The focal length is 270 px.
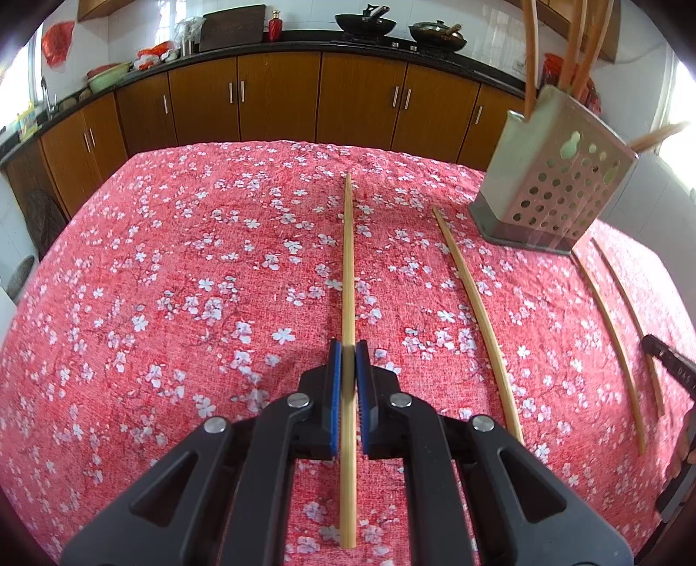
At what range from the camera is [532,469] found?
4.3 centimetres

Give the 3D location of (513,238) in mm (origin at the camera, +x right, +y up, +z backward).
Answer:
(147, 40, -201)

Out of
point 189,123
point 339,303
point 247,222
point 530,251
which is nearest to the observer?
point 339,303

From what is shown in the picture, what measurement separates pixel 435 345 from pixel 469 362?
2.2 cm

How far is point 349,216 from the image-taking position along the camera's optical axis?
194 mm

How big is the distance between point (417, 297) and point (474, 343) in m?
0.04

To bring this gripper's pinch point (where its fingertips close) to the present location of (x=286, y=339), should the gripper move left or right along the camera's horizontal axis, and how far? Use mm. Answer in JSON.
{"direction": "left", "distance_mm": 30}

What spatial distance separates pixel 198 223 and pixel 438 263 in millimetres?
180

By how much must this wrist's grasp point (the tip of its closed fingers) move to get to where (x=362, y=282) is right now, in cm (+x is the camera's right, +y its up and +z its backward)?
(0.9, 3.6, -2.9)

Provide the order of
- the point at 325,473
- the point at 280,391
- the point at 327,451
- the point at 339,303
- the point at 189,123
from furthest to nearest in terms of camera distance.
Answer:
the point at 189,123, the point at 339,303, the point at 280,391, the point at 325,473, the point at 327,451

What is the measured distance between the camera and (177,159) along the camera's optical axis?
0.24 meters

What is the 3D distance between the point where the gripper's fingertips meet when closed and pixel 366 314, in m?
0.03

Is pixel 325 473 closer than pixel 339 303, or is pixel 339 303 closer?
pixel 325 473

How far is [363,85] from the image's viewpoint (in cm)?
94.8

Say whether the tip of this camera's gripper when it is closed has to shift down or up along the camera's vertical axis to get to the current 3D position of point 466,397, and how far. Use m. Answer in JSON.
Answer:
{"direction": "down", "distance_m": 0.024}

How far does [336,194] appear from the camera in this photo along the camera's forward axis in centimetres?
21.5

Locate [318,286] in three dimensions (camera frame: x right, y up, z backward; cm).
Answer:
(-1.6, -0.1, -15.3)

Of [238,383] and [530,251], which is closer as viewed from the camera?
[238,383]

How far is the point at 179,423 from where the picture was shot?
94 millimetres

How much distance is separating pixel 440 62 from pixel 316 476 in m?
1.38

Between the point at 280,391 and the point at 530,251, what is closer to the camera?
the point at 280,391

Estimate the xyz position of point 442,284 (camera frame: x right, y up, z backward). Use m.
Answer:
(0.062, 0.000, -0.166)

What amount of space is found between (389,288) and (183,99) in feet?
4.61

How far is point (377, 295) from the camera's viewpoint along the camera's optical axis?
155 millimetres

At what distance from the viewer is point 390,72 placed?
2.927 ft

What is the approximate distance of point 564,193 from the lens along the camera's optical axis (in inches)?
6.15

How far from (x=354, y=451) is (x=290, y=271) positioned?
10.6 cm
